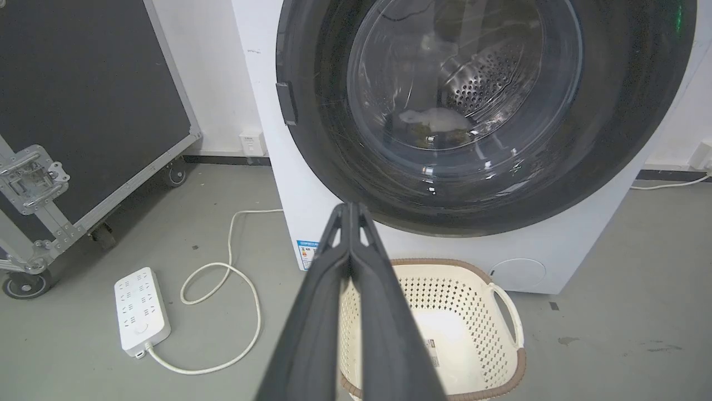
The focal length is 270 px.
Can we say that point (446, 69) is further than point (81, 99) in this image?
No

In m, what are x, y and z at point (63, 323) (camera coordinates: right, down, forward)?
(-0.739, 0.327, 0.648)

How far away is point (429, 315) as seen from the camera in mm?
594

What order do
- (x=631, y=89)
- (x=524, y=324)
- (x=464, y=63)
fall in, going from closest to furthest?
1. (x=631, y=89)
2. (x=464, y=63)
3. (x=524, y=324)

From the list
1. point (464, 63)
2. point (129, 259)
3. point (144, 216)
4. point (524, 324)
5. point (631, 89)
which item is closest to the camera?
point (631, 89)

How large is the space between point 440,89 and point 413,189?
0.162 metres

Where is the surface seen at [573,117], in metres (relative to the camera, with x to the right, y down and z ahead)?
(0.287, -0.100, 0.343)

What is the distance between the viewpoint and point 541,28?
333mm

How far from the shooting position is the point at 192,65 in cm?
98.1

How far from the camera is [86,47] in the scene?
2.185ft

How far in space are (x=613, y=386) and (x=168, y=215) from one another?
1.296 m

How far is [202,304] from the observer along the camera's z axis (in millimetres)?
671

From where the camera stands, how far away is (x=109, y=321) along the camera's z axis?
647 millimetres

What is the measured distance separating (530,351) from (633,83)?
50.7 cm

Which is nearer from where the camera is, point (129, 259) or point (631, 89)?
point (631, 89)

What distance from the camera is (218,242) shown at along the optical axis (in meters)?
0.846

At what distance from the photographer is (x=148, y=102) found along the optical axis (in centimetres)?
88.7

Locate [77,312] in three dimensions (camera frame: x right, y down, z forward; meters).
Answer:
(-0.722, 0.308, 0.673)

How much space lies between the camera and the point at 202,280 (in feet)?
2.403

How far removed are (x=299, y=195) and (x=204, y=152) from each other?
2.994 feet

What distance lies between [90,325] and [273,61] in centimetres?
78.9

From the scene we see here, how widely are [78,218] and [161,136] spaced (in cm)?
38.1

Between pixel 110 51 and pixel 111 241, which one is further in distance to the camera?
pixel 111 241
